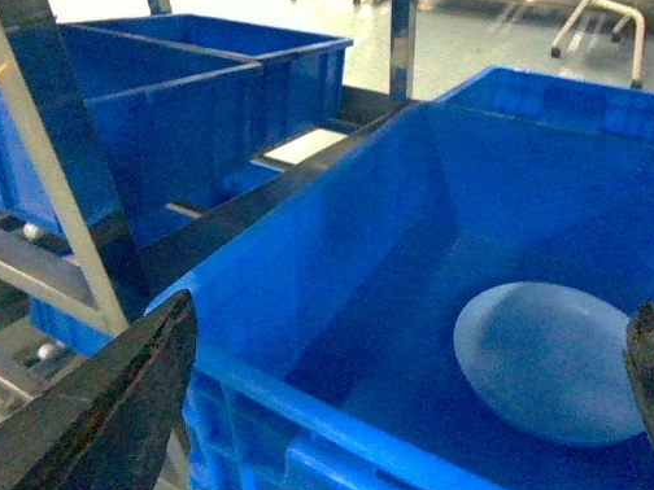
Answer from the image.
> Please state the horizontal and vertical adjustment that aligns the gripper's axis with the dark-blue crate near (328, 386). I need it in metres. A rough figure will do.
It's 0.04 m left and 0.30 m down in the gripper's frame.
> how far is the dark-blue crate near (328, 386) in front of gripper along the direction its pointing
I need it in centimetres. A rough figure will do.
About 23 cm.
